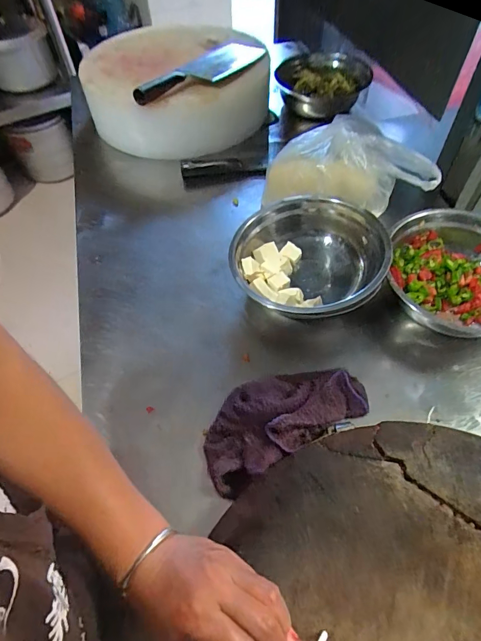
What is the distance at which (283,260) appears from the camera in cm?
55.1

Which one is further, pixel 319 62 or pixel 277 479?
pixel 319 62

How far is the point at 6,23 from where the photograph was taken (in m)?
1.666

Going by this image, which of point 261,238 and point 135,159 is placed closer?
point 261,238

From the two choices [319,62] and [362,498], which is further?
[319,62]

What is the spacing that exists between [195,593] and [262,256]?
1.356 ft

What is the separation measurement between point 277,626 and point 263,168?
0.652m

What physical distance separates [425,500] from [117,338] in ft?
1.318

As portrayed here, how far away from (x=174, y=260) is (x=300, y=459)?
0.364 m

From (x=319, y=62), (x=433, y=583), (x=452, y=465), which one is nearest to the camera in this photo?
(x=433, y=583)

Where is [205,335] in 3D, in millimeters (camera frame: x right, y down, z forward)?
(-48, 20, 521)

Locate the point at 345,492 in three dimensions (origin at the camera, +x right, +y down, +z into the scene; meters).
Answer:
(0.097, 0.159, 0.356)

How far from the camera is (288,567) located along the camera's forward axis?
0.323 meters

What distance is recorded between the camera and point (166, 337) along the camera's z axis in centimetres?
52.4

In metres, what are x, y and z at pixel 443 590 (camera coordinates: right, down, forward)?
(0.165, 0.220, 0.314)

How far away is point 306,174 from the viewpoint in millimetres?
538

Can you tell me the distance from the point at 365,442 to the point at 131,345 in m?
0.313

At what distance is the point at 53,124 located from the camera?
1767mm

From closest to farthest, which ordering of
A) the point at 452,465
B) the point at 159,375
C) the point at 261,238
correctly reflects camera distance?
the point at 452,465, the point at 159,375, the point at 261,238

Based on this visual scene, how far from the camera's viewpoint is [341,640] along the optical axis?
29.9cm

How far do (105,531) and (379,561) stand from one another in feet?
0.747

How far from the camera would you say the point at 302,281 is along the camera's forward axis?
54.9cm

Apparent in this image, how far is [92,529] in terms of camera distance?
29.9 cm
